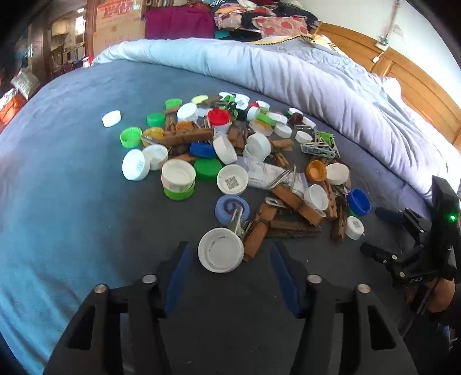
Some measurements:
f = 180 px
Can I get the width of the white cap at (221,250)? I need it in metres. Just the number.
0.032
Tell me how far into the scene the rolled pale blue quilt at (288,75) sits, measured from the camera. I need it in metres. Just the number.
0.313
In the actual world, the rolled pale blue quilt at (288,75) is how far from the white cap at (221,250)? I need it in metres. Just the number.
0.394
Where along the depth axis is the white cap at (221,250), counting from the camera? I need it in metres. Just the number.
0.119
